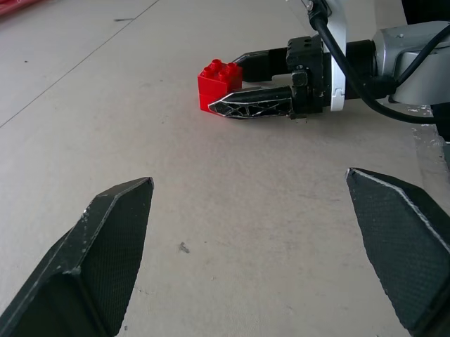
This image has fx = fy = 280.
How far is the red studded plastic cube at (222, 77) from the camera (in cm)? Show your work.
Physical span ≈ 4.3 cm
Edge pixels: (200, 94), (237, 66)
Apparent span = √((237 - 200)² + (94 - 66)²) = 46 px
Depth = focal length × physical span / apparent span = 280 × 4.3 / 46 = 26.2 cm
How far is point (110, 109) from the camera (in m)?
0.291
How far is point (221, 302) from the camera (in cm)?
15.7
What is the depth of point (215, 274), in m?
0.168
